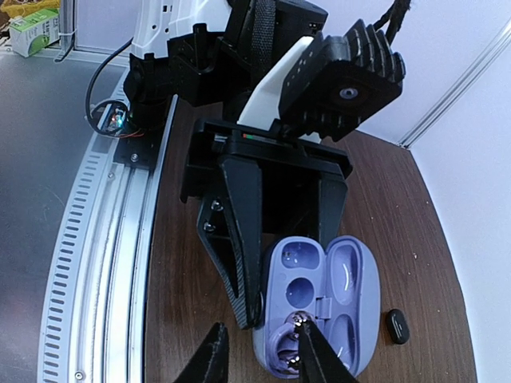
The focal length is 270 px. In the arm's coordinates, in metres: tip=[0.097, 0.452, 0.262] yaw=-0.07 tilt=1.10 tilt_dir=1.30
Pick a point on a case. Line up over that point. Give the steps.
Case: at (332, 285)
Spot straight below the gripper: (257, 336)
Gap right in the image: about 0.030 m
Gap up in the image: about 0.020 m
Image right, in the arm's axes = (cos(yaw), sin(yaw)) = (cos(-0.07), sin(-0.07)) = (0.998, -0.070)
Image up, in the arm's axes = (-sin(yaw), cos(yaw)) = (0.070, 0.998)
Move = gap right * image right + gap up * image up = 0.030 * (0.998, -0.070) + 0.020 * (0.070, 0.998) = (0.031, 0.018) m
Goal = tip + move = (0.097, 0.452) + (0.031, 0.018) = (0.128, 0.470) m
Length of the move = sqrt(0.031^2 + 0.018^2) = 0.036 m
Lined up to begin with (within 0.02 m)? 0.036 >= 0.02, so no
